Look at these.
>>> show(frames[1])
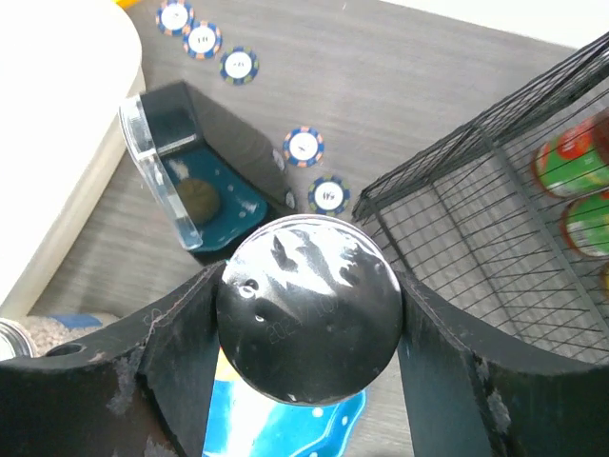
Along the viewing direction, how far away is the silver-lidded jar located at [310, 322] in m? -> Close to 0.118 m.
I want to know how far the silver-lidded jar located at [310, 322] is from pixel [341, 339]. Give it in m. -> ~0.010 m
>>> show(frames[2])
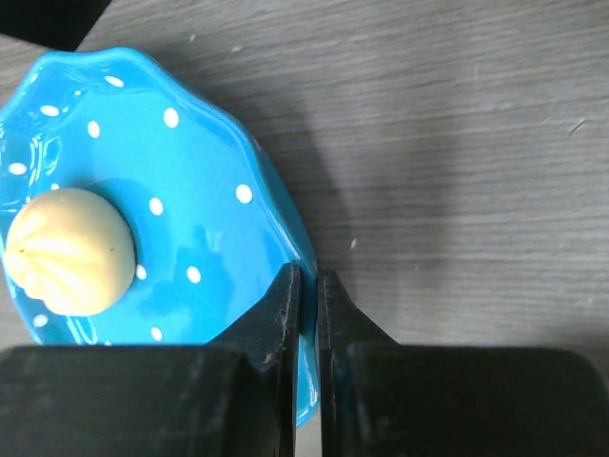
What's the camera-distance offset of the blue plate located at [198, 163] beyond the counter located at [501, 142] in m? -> The blue plate located at [198, 163] is farther by 0.032 m.
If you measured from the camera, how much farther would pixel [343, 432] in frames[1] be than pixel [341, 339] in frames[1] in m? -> 0.227 m farther.
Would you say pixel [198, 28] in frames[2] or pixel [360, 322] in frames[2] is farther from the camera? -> Pixel [198, 28] in frames[2] is farther.
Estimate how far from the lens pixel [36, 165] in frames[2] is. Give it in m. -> Approximately 0.206 m.
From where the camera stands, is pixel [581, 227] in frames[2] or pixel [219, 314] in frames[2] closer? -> That would be pixel [581, 227] in frames[2].
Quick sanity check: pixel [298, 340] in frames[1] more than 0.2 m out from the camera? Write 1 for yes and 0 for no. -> 0
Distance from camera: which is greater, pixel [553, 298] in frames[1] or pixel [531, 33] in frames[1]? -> I'd go with pixel [531, 33] in frames[1].
